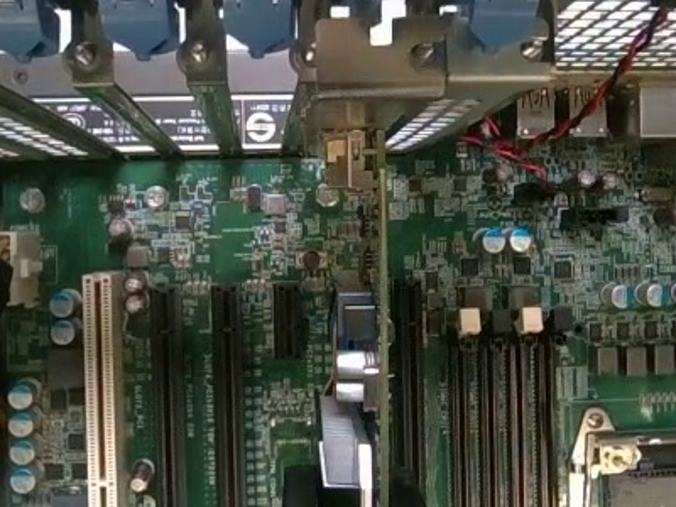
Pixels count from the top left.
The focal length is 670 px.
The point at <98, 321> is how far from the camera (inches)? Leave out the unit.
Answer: 8.3
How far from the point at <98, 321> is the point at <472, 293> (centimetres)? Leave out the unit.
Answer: 12.6
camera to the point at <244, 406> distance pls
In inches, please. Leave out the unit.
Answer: 9.0
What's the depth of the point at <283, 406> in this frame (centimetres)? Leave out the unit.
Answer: 23.0
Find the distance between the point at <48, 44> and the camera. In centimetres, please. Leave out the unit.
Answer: 10.7
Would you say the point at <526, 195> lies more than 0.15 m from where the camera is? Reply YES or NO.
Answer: YES.
